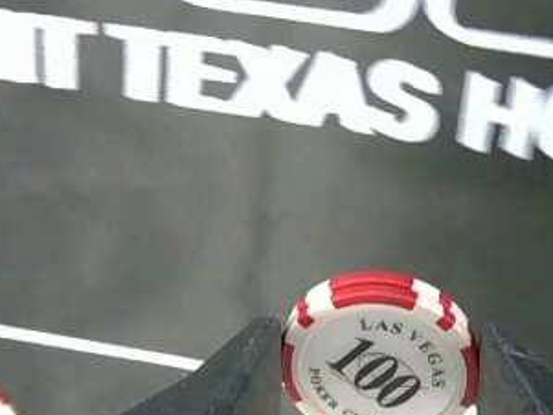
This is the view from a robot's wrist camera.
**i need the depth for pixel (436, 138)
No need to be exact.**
22 centimeters.

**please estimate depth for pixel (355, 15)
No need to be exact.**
21 centimeters.

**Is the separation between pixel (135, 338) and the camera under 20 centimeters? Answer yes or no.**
No.

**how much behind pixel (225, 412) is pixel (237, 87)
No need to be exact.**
13 centimeters.

